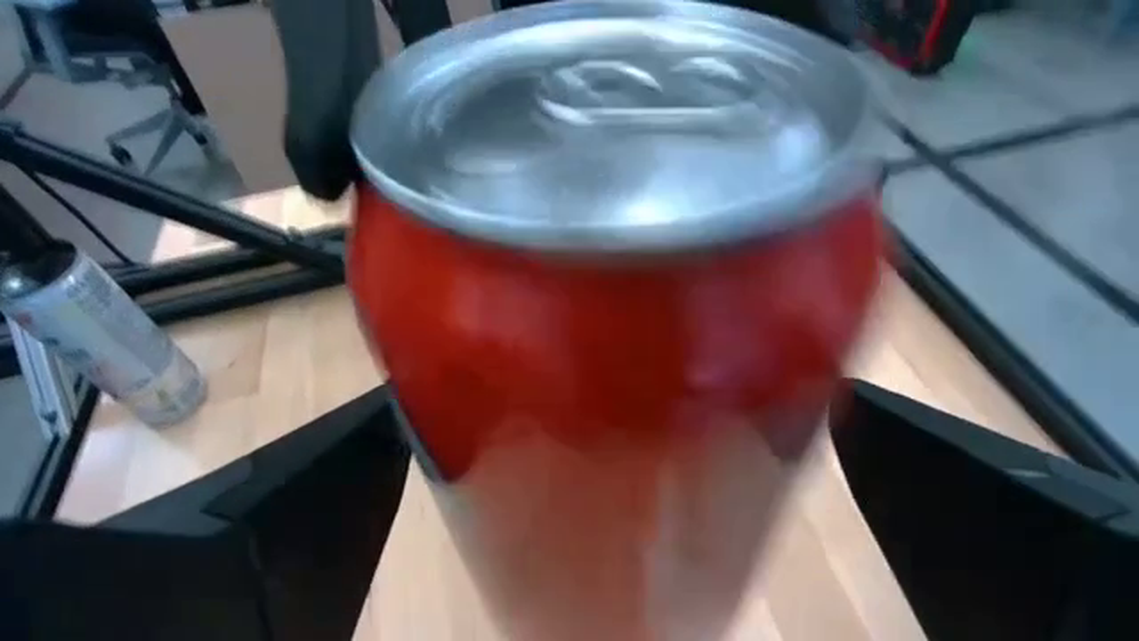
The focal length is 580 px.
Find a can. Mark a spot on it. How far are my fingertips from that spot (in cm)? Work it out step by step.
Where the fingertips would meet: at (626, 419), depth: about 10.9 cm
Can: at (64, 301), depth: about 37.1 cm
Ahead = object depth - fingertip depth = 37.1 - 10.9 = 26.2 cm
Right of the fingertips: about -33.8 cm
Down from the fingertips: about -3.1 cm
Total distance = sqrt(ahead^2 + right^2 + down^2) = sqrt(26.2^2 + (-33.8)^2 + (-3.1)^2) = 42.9 cm
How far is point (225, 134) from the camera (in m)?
1.730
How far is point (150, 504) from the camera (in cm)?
6.5
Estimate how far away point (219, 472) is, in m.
0.072
